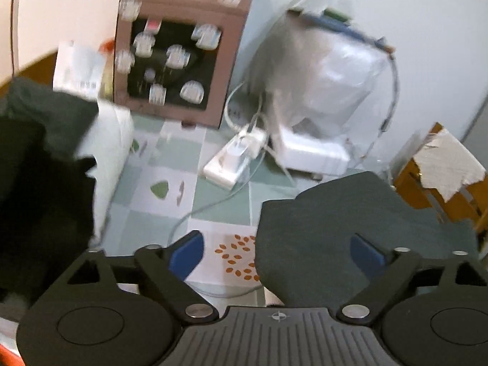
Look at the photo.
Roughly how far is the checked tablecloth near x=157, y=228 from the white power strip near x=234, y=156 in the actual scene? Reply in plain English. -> The distance of the checked tablecloth from the white power strip is about 17.0cm.
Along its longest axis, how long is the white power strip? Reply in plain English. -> Measured along its longest side, the white power strip is about 12.7cm.
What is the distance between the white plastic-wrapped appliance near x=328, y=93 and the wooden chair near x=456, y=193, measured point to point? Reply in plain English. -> Taking depth into account, the white plastic-wrapped appliance and the wooden chair are 66.6cm apart.
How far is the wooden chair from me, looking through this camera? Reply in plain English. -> The wooden chair appears at a camera distance of 77.8cm.
